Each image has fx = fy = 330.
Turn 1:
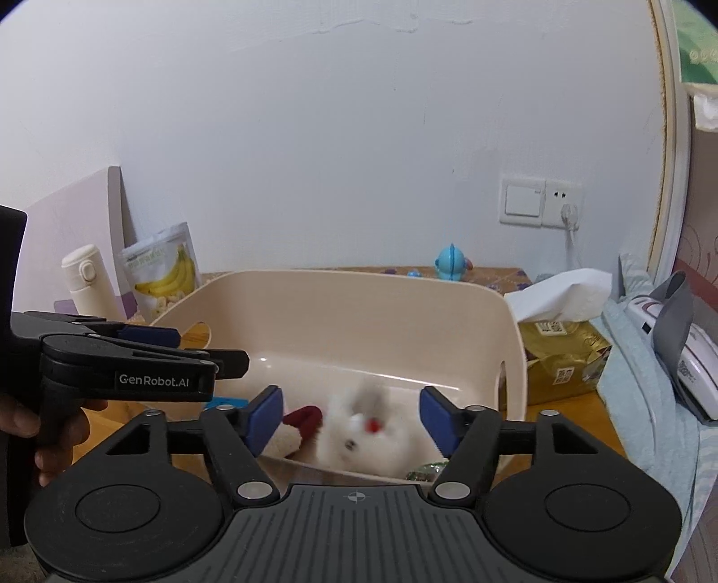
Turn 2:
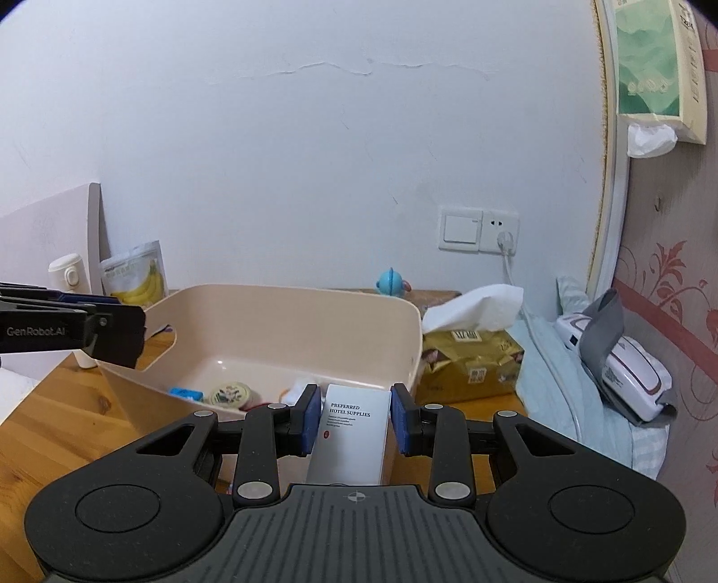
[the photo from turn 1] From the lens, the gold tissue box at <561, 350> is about two hundred seventy-eight millimetres away.
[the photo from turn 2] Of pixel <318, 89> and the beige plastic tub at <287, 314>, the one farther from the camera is pixel <318, 89>.
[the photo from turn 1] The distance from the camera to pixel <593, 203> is five hundred five millimetres.
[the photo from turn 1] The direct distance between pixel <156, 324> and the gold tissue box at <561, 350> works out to three hundred eighty-two millimetres.
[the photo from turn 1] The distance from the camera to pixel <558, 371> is two hundred seventy-three millimetres.
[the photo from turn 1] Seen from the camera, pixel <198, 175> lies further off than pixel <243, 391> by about two hundred fourteen millimetres.
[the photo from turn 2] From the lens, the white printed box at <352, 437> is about one hundred twenty-four millimetres away.
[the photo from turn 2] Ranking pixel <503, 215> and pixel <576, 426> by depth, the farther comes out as pixel <503, 215>.
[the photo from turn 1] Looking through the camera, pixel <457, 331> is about three hundred six millimetres away.
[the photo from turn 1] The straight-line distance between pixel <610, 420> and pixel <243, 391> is four hundred eleven millimetres.
